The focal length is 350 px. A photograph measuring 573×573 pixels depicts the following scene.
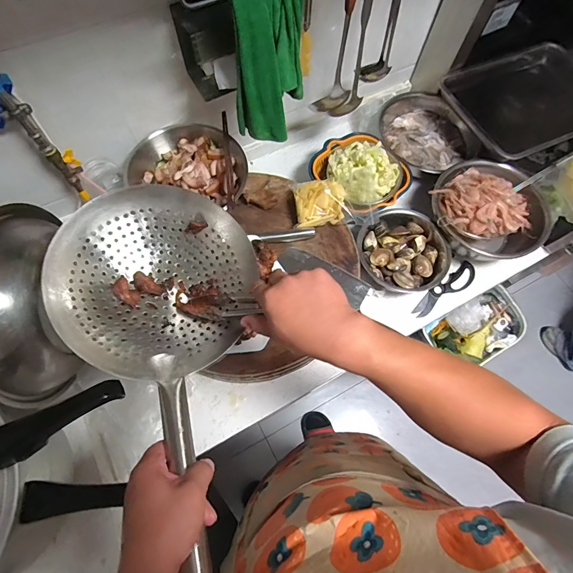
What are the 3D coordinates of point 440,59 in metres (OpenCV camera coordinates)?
(0.372, -0.550, 0.848)

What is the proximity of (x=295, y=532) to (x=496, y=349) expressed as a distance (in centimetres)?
74.4

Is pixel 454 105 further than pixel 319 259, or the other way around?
pixel 454 105

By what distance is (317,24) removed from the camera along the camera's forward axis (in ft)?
2.401

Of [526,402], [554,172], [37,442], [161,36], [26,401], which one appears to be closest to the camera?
[526,402]

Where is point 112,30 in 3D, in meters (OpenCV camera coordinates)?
(-0.288, -0.423, 0.580)

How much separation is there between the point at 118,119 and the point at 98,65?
9.4cm

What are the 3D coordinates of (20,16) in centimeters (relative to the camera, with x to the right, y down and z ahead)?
(-38.6, -39.2, 50.9)

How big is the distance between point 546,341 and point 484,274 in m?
1.074

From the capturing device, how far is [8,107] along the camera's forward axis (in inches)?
20.86

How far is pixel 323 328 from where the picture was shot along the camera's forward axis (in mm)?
366

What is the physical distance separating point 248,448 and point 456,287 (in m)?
1.081

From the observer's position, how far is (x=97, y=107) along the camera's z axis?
0.649 meters

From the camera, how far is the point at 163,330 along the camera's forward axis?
534 mm

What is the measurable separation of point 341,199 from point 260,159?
30.6cm

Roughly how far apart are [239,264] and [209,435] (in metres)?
0.354

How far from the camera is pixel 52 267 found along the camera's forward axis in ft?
1.509

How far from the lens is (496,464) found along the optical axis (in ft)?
1.242

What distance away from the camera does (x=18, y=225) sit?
560 millimetres

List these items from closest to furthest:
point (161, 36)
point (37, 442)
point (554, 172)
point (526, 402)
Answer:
point (526, 402)
point (37, 442)
point (161, 36)
point (554, 172)

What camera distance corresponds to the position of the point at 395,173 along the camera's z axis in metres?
0.792

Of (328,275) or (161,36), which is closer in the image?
(328,275)

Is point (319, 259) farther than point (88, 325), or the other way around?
point (319, 259)
